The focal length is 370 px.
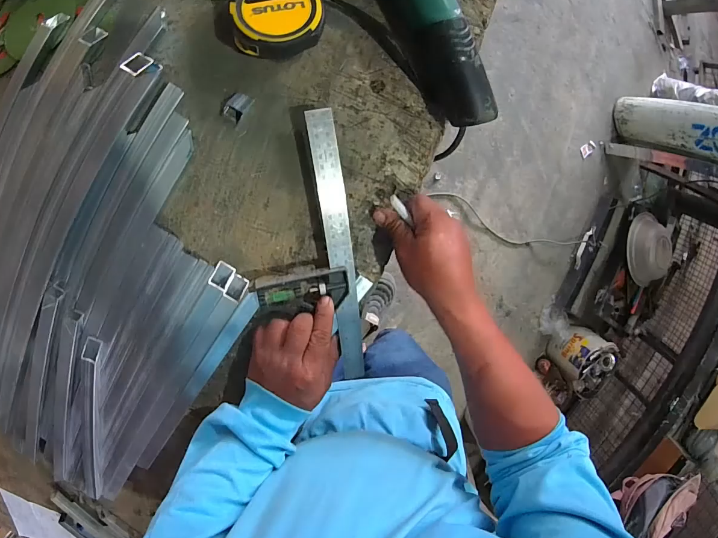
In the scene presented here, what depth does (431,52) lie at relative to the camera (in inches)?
12.56

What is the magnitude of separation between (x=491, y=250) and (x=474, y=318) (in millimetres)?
1031

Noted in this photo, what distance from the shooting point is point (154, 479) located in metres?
0.446

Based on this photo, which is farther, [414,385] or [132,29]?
[414,385]

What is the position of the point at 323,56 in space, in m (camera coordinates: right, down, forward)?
(-0.027, -0.216, 0.331)

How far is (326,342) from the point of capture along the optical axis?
0.376 m

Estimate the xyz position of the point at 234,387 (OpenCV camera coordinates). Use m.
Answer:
(-0.152, 0.148, 0.426)

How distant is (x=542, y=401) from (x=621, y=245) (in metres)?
1.380

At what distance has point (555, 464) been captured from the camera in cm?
28.4

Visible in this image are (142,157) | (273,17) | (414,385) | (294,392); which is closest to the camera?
(273,17)

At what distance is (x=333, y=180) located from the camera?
13.73 inches

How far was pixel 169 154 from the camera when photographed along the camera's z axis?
30.7 centimetres

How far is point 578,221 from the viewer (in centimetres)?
136.3

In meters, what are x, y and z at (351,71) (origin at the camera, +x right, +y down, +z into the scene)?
(0.000, -0.202, 0.342)

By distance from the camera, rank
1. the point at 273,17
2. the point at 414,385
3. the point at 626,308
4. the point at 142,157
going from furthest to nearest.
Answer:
the point at 626,308, the point at 414,385, the point at 142,157, the point at 273,17

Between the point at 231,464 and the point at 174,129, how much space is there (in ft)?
1.110

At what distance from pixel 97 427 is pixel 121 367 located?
0.124 metres

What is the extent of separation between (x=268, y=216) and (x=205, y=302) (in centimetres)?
11.2

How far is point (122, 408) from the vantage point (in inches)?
14.81

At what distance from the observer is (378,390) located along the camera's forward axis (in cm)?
54.1

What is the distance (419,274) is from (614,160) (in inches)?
62.84

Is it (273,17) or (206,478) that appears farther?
(206,478)

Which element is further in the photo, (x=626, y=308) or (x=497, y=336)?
(x=626, y=308)
